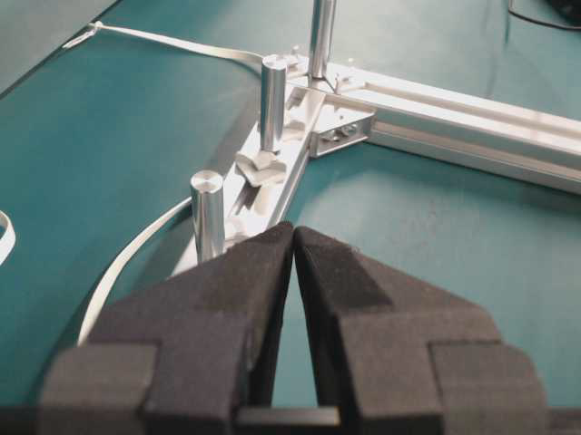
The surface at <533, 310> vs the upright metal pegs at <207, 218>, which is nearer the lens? That's the upright metal pegs at <207, 218>.
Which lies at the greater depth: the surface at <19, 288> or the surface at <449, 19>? That's the surface at <449, 19>.
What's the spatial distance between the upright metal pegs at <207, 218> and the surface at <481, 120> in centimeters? Straight line: 18.4 centimeters.
